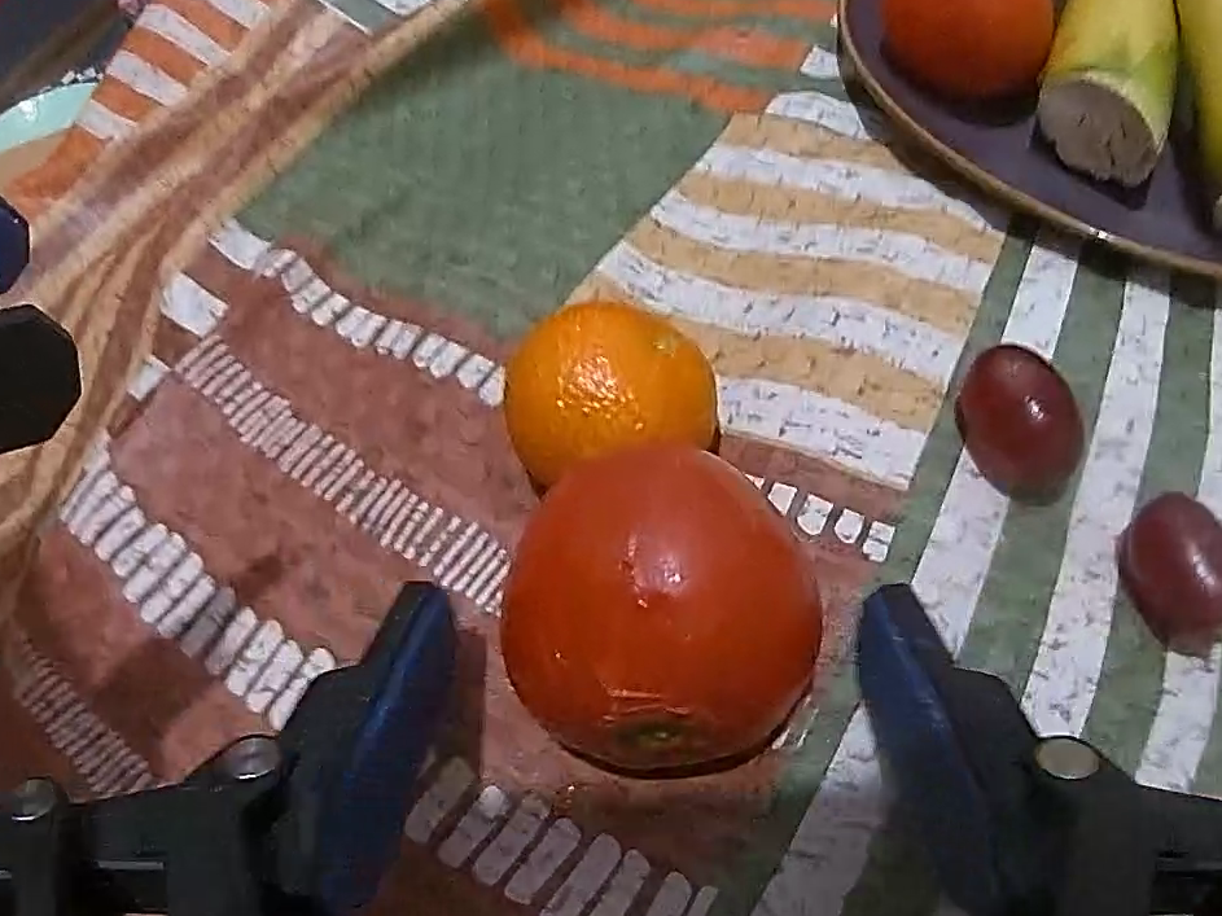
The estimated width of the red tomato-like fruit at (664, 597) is 43mm.
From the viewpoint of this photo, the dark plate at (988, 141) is 185mm away.
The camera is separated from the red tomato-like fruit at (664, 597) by 92mm.
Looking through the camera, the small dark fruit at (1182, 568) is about 108mm away.
